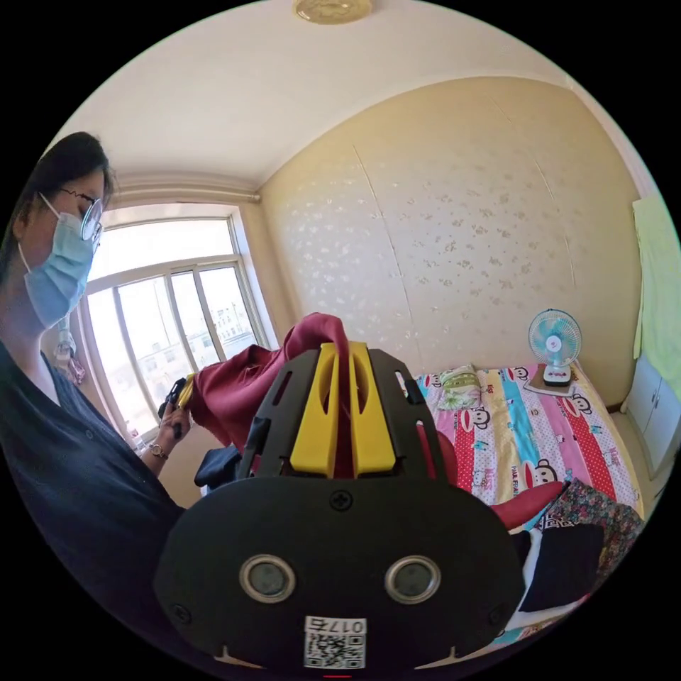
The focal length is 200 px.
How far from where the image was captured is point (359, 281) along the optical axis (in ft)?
5.126

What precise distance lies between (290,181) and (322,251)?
927 mm

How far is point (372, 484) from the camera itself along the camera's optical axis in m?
0.048

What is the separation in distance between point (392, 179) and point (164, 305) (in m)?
2.065

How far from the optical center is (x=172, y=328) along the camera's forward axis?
50.59 inches

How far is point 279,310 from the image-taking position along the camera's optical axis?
1.963 metres

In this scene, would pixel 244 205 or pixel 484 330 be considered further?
pixel 244 205

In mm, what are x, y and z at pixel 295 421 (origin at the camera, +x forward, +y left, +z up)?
(72, 17, -28)

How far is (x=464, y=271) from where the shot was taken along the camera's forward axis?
108.3 centimetres

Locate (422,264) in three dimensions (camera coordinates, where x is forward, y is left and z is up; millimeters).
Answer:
(1232, -574, 592)

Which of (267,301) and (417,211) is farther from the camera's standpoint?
(267,301)

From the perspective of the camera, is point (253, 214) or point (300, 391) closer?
point (300, 391)

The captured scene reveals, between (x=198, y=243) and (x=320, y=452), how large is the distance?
230.3 cm

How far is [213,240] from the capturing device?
1639 mm

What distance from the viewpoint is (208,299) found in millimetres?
1571

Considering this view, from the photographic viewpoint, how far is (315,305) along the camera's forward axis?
1900mm

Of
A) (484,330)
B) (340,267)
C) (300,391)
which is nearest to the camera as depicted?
(300,391)

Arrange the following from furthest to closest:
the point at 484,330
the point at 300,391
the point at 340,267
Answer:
1. the point at 340,267
2. the point at 484,330
3. the point at 300,391

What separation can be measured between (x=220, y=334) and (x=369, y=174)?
1.866 meters

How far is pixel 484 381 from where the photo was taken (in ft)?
3.497

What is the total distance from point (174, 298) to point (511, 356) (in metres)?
2.636

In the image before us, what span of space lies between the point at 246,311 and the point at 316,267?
0.828 metres

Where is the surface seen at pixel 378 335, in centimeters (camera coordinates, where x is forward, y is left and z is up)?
(161.4, -31.9, 11.9)
